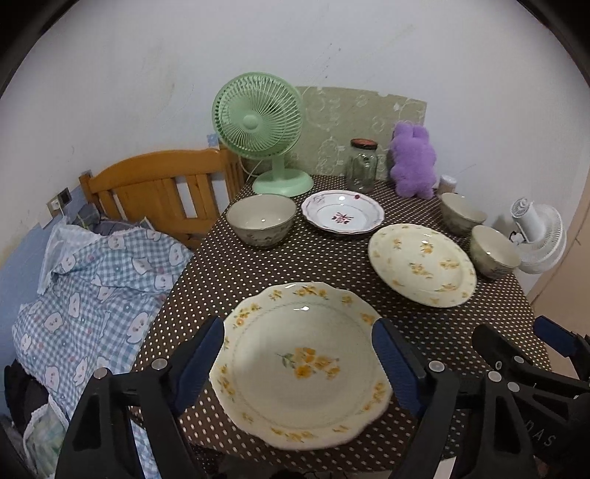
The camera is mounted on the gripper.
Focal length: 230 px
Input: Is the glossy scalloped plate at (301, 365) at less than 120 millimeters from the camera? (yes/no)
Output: no
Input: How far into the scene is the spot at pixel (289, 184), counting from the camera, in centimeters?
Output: approx. 58.3 centimeters
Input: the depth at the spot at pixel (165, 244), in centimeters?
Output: approx. 80.2 centimeters
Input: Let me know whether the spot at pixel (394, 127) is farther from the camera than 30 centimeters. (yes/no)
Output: yes
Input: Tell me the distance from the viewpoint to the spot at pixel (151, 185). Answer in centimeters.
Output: approx. 73.7 centimeters
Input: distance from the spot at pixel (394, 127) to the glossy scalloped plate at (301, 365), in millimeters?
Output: approx. 652 millimeters
